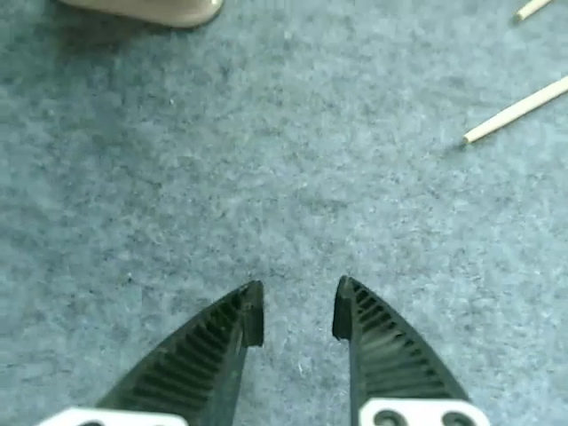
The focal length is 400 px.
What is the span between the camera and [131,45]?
0.155 m

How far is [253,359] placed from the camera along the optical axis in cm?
14.2

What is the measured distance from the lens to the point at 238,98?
0.157 m

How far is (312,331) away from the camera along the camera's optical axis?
5.75 inches

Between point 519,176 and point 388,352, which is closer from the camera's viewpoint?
point 388,352

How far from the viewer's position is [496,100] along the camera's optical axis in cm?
17.4

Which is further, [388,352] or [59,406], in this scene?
[59,406]

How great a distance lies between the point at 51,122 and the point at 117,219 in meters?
0.043

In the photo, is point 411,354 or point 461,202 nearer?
point 411,354

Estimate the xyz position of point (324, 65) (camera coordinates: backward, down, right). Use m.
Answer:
(-0.165, -0.062, 0.013)

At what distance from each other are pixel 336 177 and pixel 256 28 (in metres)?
0.070

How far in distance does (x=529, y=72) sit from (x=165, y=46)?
0.514ft

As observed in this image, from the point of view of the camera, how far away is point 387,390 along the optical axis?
0.081 metres

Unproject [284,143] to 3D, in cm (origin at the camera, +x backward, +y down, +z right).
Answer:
(-15.7, -2.8, -0.4)

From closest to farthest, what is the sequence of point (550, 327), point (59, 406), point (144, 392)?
1. point (144, 392)
2. point (59, 406)
3. point (550, 327)

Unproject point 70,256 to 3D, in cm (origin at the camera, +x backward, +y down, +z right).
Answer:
(-13.9, 1.4, -7.7)

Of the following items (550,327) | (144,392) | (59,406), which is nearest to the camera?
(144,392)

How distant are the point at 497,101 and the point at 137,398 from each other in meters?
0.174

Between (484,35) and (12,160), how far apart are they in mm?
197

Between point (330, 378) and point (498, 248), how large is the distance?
0.085m

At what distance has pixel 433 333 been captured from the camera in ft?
0.499

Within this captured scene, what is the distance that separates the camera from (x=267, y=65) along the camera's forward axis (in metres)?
0.162

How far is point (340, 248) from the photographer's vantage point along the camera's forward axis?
153mm
